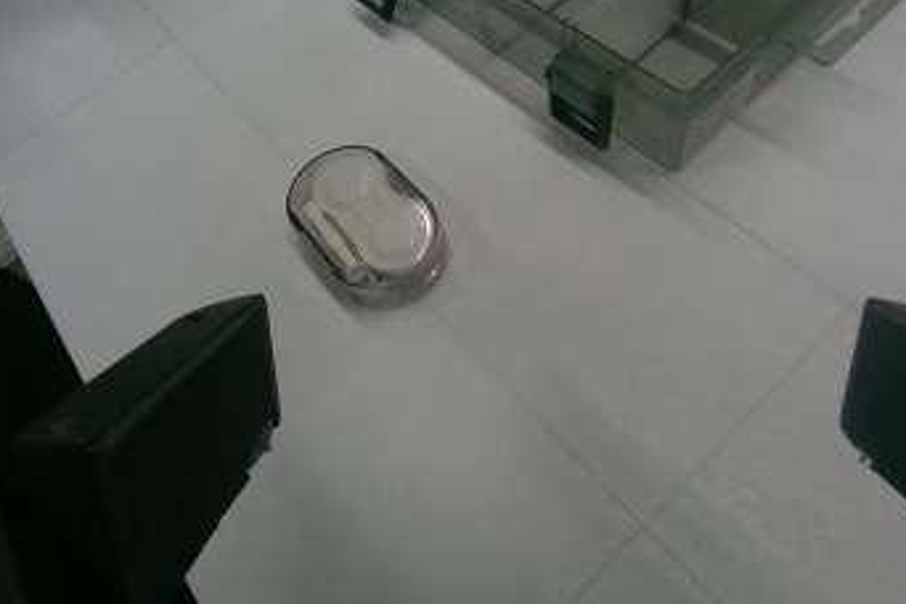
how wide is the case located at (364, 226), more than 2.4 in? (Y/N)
N
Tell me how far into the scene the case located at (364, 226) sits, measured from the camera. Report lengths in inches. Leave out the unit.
7.7
